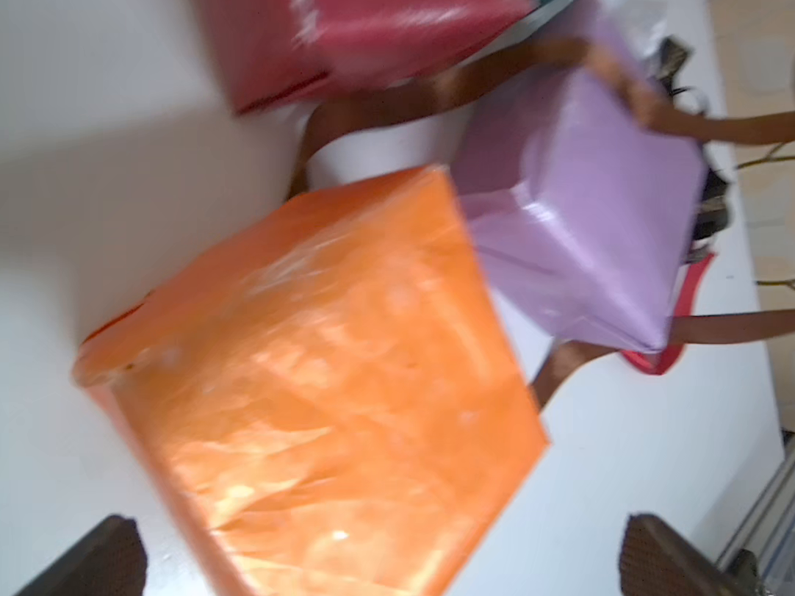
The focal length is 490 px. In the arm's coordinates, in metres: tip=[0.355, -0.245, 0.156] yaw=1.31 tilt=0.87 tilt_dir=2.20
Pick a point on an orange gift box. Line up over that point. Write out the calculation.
Orange gift box: at (308, 386)
Spot straight below the gripper: (261, 478)
Offset right in the picture ≈ 0.014 m
Offset up in the picture ≈ 0.024 m
Picture right, in the arm's axes = (cos(yaw), sin(yaw)) = (cos(1.31), sin(1.31)) = (0.258, 0.966)
Picture up, in the arm's axes = (-sin(yaw), cos(yaw)) = (-0.966, 0.258)
Move = offset right × picture right + offset up × picture up = 0.014 × (0.258, 0.966) + 0.024 × (-0.966, 0.258) = (-0.020, 0.020) m
Goal = tip + move = (0.355, -0.245) + (-0.020, 0.020) = (0.335, -0.225) m
Length of the move = √((-0.020)² + 0.020²) = 0.028 m
Lined up before moving (within 0.02 m)? 0.028 ≥ 0.02, so no
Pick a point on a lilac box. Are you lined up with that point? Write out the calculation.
Lilac box: at (578, 190)
Spot straight below the gripper: (261, 478)
Offset right in the picture ≈ 0.154 m
Offset up in the picture ≈ 0.107 m
Picture right, in the arm's axes = (cos(yaw), sin(yaw)) = (cos(1.31), sin(1.31)) = (0.258, 0.966)
Picture up, in the arm's axes = (-sin(yaw), cos(yaw)) = (-0.966, 0.258)
Move = offset right × picture right + offset up × picture up = 0.154 × (0.258, 0.966) + 0.107 × (-0.966, 0.258) = (-0.064, 0.176) m
Goal = tip + move = (0.355, -0.245) + (-0.064, 0.176) = (0.291, -0.069) m
Length of the move = √((-0.064)² + 0.176²) = 0.187 m
Lined up (within 0.02 m)? 0.187 ≥ 0.02, so no
